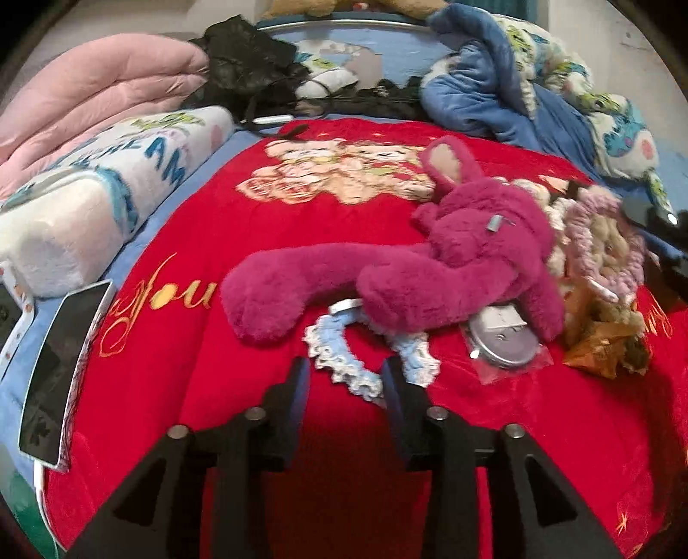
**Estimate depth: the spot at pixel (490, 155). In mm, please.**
roughly 462 mm

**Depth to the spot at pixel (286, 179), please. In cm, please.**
roughly 28.5 cm

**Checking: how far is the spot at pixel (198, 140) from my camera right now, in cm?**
roughly 36.4 cm

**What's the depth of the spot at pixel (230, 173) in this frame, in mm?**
roughly 304 mm

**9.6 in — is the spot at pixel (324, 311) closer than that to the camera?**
yes

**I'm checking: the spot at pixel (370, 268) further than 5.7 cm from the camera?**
yes

